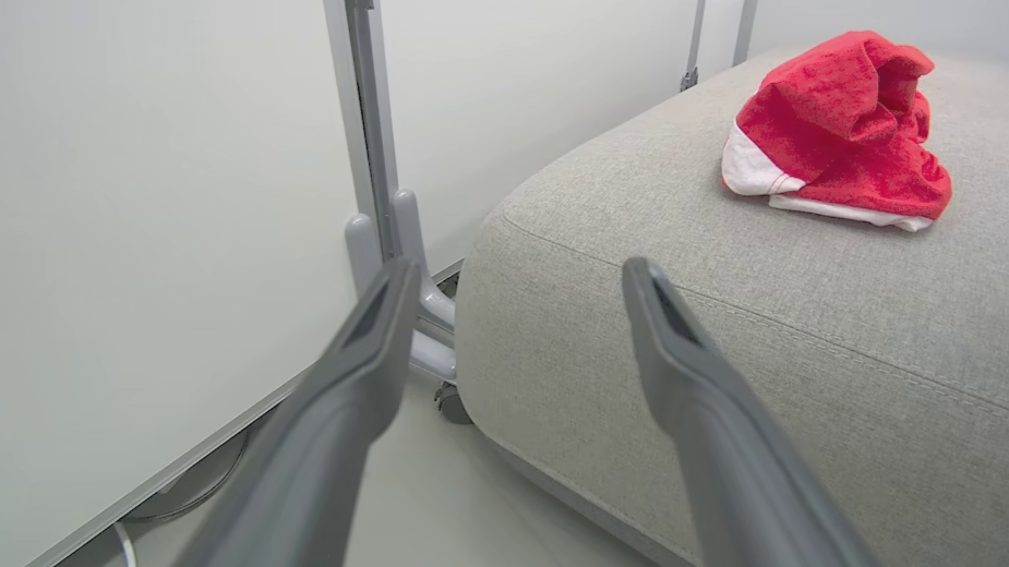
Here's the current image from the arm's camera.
Input: Confirm or deny: the cloth at (823, 149) is wider than 10cm. Reply YES or NO.
Output: YES
Input: Work out how far the cloth at (823, 149) is from the camera's viewpoint. I need it in centimetres.
Output: The scene depth at the cloth at (823, 149) is 37.2cm.
